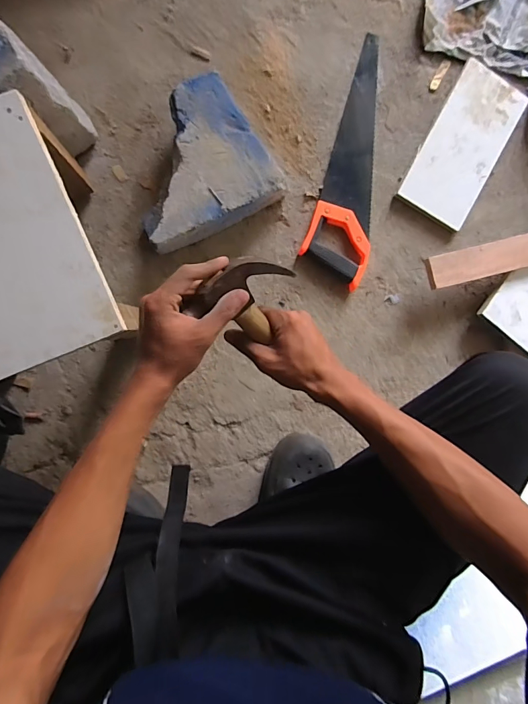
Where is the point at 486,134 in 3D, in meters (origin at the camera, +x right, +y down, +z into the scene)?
(0.395, -0.388, 0.689)

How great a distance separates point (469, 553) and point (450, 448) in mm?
93

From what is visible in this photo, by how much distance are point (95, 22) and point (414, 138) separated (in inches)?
22.75

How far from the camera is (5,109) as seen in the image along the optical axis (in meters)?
0.413

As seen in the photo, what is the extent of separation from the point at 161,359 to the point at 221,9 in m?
0.656

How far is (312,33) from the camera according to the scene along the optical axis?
0.660 m

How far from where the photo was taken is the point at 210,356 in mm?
671

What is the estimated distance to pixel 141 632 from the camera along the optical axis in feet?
1.173

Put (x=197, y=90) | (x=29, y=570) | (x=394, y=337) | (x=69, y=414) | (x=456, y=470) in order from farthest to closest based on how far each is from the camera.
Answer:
1. (x=394, y=337)
2. (x=69, y=414)
3. (x=197, y=90)
4. (x=456, y=470)
5. (x=29, y=570)

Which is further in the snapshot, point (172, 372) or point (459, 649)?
point (459, 649)

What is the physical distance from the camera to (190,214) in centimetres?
58.2

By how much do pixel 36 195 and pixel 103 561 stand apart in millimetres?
389

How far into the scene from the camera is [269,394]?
27.26 inches

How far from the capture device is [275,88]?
25.97 inches

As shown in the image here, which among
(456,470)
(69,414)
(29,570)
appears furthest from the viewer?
(69,414)

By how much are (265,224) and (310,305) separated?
16.4 cm

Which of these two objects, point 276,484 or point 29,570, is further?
point 276,484

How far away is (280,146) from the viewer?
2.176ft

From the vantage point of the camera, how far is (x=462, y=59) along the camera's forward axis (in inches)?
27.09

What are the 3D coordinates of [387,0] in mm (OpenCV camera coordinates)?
(214, -614, 669)

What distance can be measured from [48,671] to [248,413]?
0.451 meters

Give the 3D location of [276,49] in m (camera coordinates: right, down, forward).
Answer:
(0.021, -0.521, 0.654)

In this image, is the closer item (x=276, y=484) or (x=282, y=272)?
(x=282, y=272)
